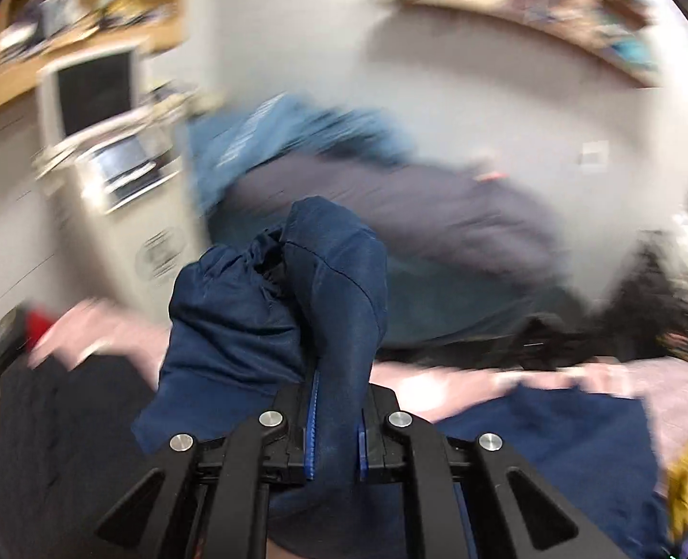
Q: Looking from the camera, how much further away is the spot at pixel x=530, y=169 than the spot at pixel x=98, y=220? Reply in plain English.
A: Depth difference is 43.4 centimeters.
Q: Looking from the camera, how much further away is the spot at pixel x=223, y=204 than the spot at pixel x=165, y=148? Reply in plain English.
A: Depth difference is 35.6 centimeters.
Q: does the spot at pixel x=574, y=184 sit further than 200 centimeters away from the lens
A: nope
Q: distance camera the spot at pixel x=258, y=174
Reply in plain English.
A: Estimated at 108.6 centimeters.
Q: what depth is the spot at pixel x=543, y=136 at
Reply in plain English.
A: Depth: 91.9 centimeters.
